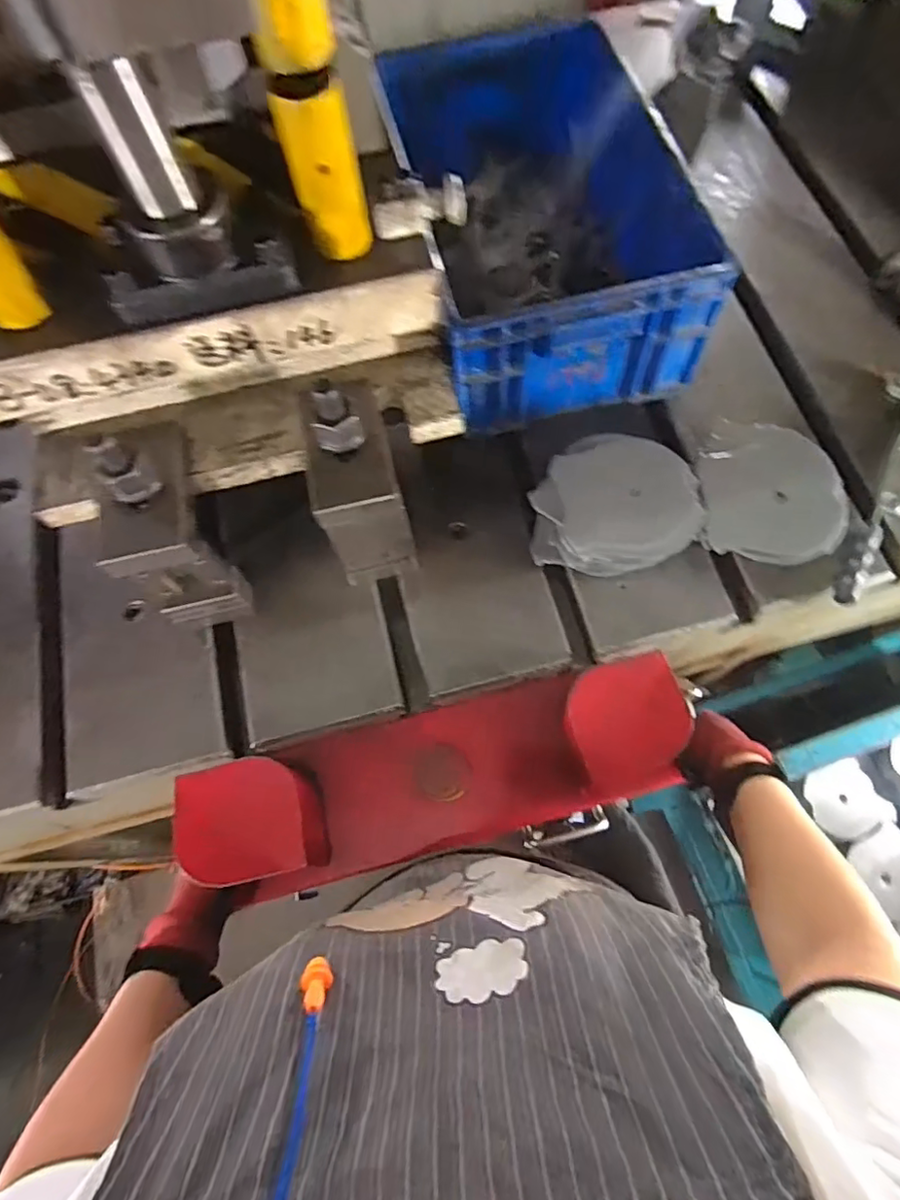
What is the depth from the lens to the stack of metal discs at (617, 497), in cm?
65.3
